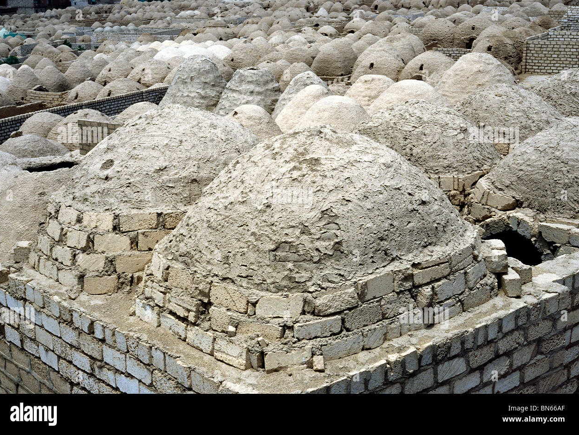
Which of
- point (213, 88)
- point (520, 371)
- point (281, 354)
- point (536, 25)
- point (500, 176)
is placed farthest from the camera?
point (536, 25)

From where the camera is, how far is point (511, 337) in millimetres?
5548

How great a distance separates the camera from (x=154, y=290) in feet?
17.8

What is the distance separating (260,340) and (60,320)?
6.99 feet

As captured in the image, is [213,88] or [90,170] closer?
[90,170]

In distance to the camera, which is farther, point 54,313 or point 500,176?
point 500,176

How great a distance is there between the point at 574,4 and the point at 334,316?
94.9 ft

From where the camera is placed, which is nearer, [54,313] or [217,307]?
[217,307]

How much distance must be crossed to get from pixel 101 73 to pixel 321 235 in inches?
738

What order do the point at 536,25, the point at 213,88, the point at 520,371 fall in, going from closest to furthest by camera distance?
the point at 520,371
the point at 213,88
the point at 536,25

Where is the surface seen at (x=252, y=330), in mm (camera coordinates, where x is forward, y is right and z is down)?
(4796, -257, 776)

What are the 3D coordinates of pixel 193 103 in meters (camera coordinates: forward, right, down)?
(14.51, -2.00, -2.37)

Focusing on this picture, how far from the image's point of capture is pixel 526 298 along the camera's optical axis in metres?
5.69

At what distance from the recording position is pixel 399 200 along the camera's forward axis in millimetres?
5217

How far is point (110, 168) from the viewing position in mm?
6253

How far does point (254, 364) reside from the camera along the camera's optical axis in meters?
4.74

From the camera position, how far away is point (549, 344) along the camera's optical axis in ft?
19.4

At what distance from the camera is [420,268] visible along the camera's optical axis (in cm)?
513

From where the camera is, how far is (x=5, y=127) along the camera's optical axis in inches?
628

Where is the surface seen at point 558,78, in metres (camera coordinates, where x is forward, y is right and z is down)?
(11.08, 4.27, -2.19)

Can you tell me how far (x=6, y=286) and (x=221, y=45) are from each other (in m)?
19.9

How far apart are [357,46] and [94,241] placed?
16.7m

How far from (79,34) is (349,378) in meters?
39.2
